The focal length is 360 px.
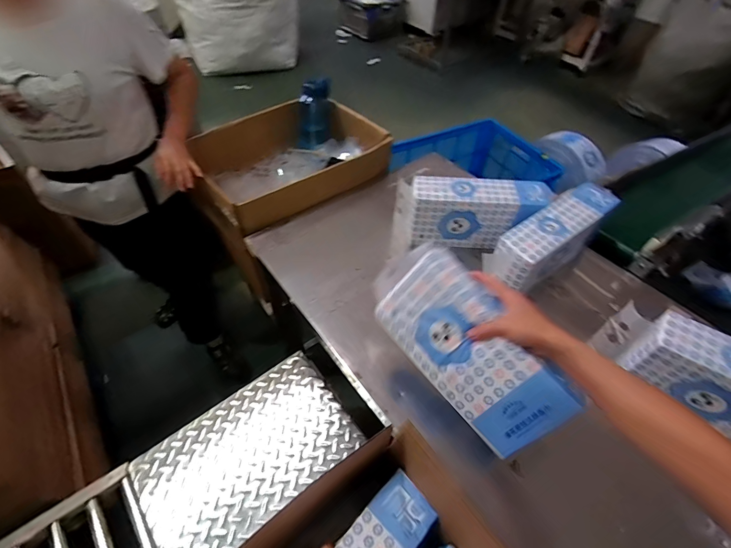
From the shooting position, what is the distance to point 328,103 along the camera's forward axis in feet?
4.420

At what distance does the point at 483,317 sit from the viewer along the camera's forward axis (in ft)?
1.857

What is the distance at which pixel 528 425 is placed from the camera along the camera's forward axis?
557 mm

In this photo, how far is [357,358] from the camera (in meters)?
0.768

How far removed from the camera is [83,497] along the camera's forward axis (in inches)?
34.94

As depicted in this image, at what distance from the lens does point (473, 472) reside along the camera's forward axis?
673 millimetres

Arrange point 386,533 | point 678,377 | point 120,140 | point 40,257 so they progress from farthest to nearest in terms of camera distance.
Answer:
point 40,257, point 120,140, point 678,377, point 386,533

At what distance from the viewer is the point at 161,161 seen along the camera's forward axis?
974 mm

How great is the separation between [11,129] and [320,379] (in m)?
0.994

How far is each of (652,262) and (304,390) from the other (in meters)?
0.994

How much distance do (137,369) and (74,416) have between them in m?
0.501

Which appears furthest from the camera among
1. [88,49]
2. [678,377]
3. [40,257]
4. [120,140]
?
[40,257]

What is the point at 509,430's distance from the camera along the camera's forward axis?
1.882ft

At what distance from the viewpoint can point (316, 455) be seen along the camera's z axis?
94.6 cm

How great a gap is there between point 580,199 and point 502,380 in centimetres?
59.1

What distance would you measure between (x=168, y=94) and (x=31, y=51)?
0.990ft

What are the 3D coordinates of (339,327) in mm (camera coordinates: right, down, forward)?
(-58, 121, 820)

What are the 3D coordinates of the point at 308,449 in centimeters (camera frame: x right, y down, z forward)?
(-15.0, 46.1, 95.5)

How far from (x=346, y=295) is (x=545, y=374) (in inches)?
18.82

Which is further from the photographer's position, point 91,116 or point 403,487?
point 91,116

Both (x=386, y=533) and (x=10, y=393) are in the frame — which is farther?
(x=10, y=393)

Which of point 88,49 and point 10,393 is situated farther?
point 10,393

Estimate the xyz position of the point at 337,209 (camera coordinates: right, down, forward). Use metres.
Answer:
(-0.088, -0.200, 1.122)
